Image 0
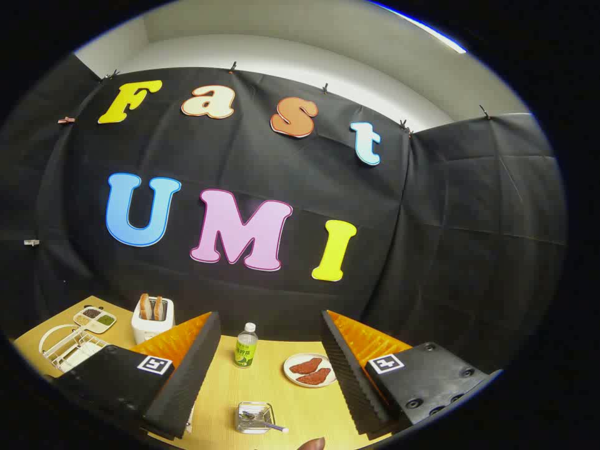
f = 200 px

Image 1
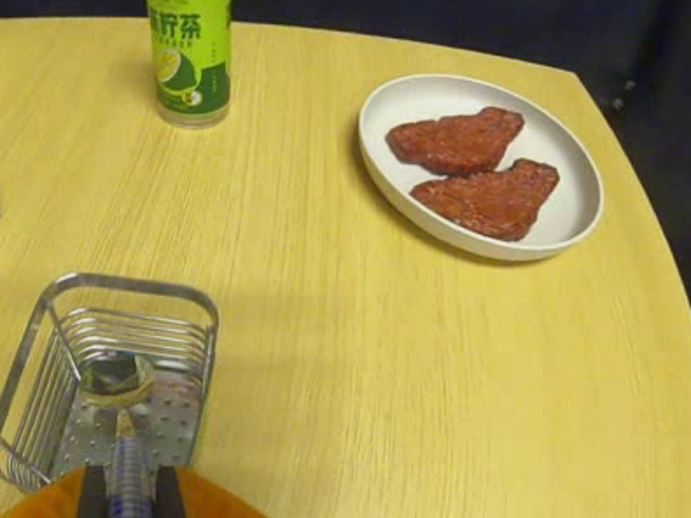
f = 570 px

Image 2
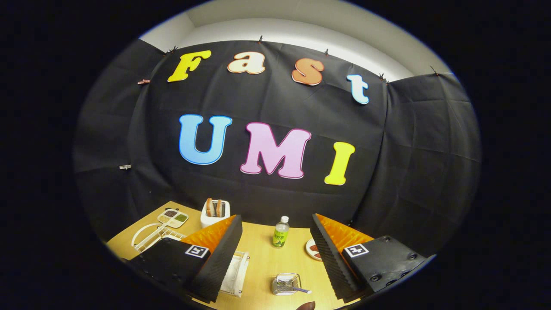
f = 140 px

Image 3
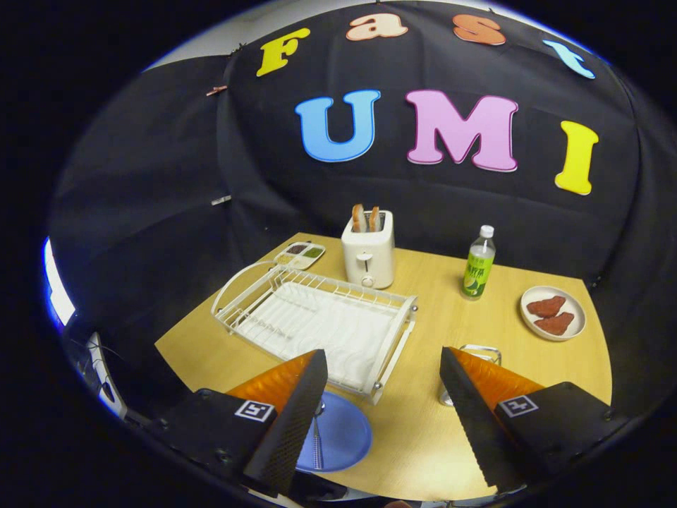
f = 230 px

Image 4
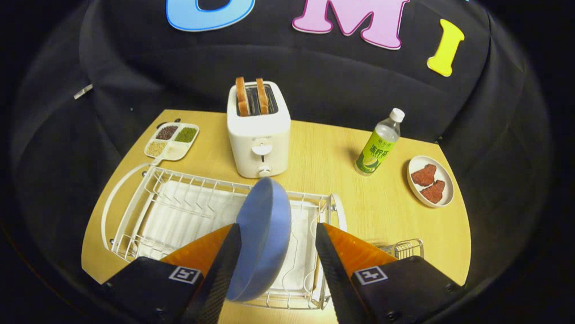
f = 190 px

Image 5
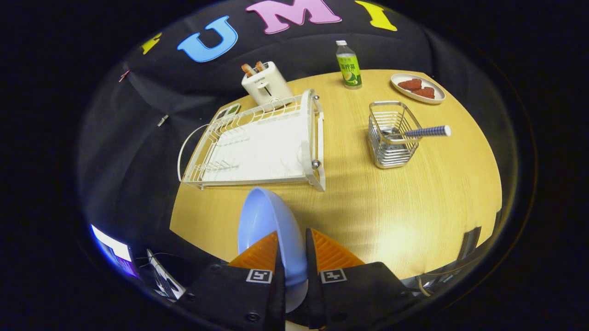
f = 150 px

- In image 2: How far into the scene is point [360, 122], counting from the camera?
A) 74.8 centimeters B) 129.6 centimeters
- A) 74.8 centimeters
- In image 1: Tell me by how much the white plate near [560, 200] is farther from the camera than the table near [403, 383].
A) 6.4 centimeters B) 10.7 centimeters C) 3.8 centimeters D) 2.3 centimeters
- B) 10.7 centimeters
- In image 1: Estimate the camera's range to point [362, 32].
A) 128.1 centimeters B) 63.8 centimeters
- B) 63.8 centimeters
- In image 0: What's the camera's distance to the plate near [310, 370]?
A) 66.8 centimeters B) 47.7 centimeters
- B) 47.7 centimeters
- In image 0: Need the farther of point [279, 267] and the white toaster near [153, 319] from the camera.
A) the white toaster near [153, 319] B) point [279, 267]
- B) point [279, 267]
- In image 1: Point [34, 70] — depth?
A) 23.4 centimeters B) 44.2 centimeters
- B) 44.2 centimeters
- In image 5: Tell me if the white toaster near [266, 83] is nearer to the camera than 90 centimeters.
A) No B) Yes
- B) Yes
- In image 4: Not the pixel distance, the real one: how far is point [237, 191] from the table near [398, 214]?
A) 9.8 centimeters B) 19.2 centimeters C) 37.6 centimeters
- C) 37.6 centimeters
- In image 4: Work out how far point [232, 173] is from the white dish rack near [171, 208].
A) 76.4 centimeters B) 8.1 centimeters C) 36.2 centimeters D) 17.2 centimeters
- D) 17.2 centimeters
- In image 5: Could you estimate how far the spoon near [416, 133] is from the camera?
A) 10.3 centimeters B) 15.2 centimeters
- B) 15.2 centimeters
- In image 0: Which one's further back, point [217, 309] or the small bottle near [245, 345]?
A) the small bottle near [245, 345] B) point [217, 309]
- B) point [217, 309]
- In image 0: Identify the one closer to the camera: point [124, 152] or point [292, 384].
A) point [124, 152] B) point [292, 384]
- B) point [292, 384]
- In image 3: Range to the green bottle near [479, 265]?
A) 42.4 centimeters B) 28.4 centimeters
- A) 42.4 centimeters
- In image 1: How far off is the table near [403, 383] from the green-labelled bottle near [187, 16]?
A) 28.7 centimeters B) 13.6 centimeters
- A) 28.7 centimeters
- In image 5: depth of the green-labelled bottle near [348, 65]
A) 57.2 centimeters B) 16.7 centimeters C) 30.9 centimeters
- C) 30.9 centimeters
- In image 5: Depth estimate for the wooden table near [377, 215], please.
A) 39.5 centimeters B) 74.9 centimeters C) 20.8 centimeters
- C) 20.8 centimeters
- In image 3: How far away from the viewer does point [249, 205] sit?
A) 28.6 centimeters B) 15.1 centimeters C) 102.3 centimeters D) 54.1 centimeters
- C) 102.3 centimeters
